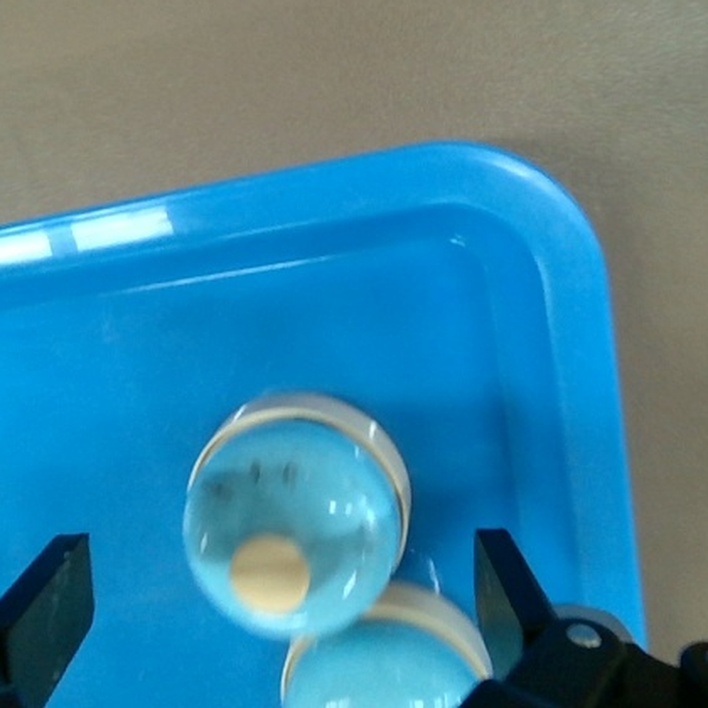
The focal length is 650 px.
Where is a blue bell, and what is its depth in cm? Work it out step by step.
Position in the image: (297, 513)
Edge pixels: (241, 625), (351, 405)
Size in the image = √((351 - 241)² + (625 - 405)²) = 246 px
Actual size ≈ 6.4 cm
Depth = focal length · actual size / size in the image = 650 · 6.4 / 246 = 16.9 cm
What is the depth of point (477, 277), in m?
0.18
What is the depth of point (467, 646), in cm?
18.7
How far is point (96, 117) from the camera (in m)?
0.19
